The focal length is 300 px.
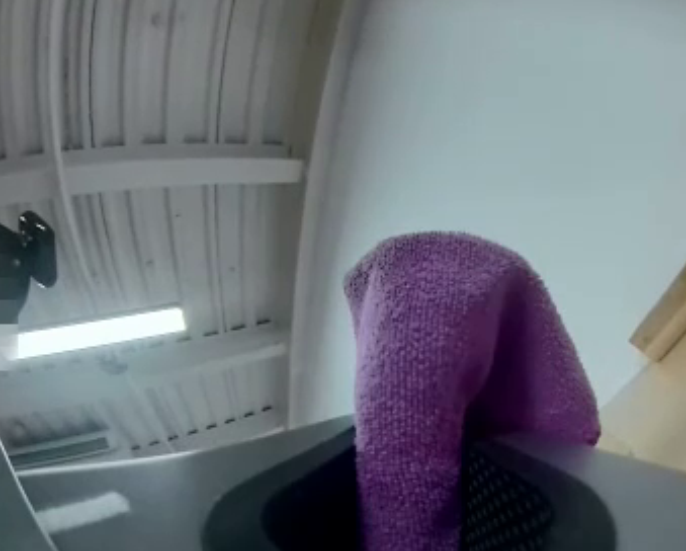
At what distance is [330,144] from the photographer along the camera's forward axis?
5.477 feet

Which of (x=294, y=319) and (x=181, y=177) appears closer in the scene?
(x=181, y=177)

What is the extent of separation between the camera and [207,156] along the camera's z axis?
1.559 metres

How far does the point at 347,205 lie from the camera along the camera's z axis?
64.53 inches

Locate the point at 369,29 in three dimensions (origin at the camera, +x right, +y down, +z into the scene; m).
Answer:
(0.071, -1.173, 1.236)

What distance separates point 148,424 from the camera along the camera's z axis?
2954mm

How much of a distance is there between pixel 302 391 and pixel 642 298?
282.4 centimetres

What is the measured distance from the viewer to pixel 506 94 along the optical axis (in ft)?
2.412

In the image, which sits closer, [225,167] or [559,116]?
[559,116]

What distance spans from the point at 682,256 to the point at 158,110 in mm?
2234

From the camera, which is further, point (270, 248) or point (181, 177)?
point (270, 248)

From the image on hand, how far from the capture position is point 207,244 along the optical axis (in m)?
2.139

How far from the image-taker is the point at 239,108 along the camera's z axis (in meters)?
1.676

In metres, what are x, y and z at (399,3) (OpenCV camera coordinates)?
(0.179, -1.157, 1.029)

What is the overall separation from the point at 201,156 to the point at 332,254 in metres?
0.904

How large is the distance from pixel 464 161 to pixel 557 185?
0.343 m

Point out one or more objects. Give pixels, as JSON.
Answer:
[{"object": "purple cloth", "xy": [440, 404]}]

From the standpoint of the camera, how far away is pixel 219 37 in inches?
54.44
